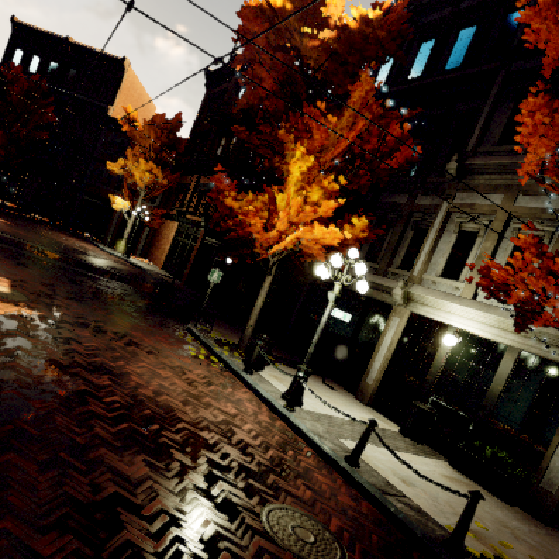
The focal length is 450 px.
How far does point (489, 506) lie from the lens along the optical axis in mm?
8892

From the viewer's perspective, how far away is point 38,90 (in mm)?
31611

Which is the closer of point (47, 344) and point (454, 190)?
point (47, 344)

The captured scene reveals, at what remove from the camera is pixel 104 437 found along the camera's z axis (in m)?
5.28

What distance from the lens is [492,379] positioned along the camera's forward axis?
11.1 m

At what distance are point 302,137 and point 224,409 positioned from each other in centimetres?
693

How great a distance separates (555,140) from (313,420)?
6.31 metres

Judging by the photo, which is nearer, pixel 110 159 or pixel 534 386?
pixel 534 386

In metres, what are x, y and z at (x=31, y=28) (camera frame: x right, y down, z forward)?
(-20.36, -20.49, 34.88)

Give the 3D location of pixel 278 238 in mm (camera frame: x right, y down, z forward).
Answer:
(-118, -1058, 12095)

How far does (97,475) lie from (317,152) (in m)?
11.1

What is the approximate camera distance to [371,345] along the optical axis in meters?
14.6

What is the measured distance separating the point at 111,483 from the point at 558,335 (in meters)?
9.17

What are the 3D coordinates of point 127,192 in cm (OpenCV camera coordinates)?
(-1098, -620, 3113)

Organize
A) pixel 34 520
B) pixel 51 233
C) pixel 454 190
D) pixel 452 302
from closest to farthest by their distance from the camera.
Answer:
pixel 34 520, pixel 452 302, pixel 454 190, pixel 51 233

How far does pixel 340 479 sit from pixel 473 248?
303 inches

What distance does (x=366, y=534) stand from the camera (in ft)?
19.3

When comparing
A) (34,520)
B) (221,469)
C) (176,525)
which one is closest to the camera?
(34,520)

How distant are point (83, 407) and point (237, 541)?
275cm

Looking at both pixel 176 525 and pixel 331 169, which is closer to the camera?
pixel 176 525

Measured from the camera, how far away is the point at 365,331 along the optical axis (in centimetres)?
1495

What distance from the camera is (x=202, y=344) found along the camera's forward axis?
42.1 ft

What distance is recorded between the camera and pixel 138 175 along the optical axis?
3005 centimetres
